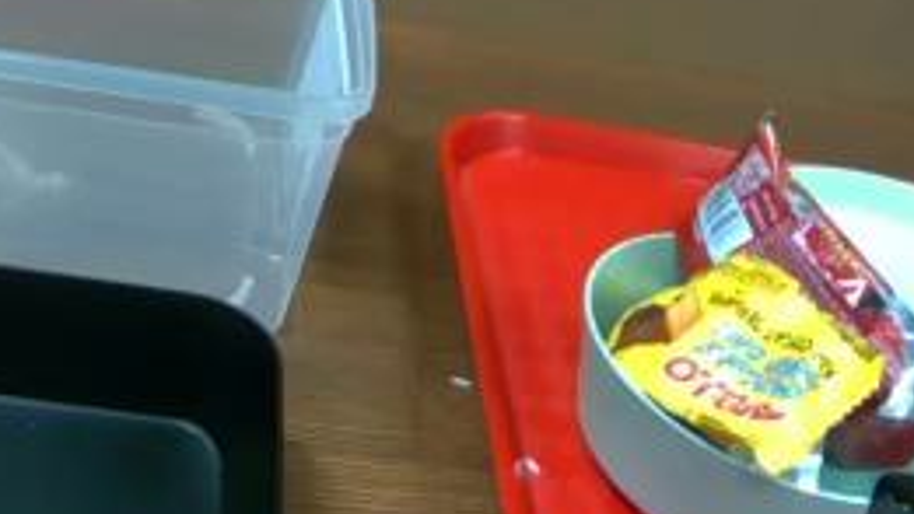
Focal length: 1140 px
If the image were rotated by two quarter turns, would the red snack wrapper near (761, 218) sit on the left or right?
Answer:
Left.
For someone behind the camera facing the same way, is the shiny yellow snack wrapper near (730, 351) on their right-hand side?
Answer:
Yes.
